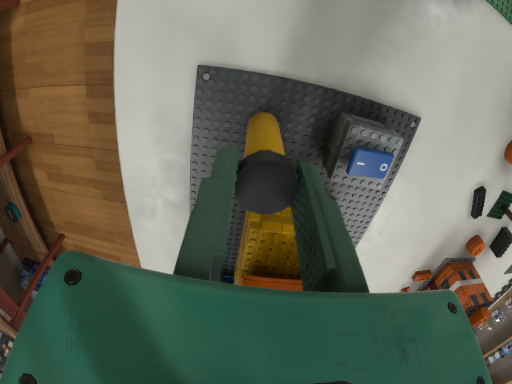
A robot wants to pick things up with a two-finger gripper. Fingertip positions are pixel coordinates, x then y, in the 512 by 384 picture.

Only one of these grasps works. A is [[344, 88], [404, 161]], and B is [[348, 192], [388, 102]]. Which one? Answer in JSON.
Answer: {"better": "B", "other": "slips"}

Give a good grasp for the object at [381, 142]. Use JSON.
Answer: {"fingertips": [[345, 189], [370, 100]]}

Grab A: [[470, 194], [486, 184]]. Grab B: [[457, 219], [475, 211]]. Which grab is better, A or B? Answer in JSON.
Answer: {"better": "A", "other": "finger_hits_object"}

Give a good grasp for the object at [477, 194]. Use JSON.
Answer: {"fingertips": [[466, 207], [486, 197]]}

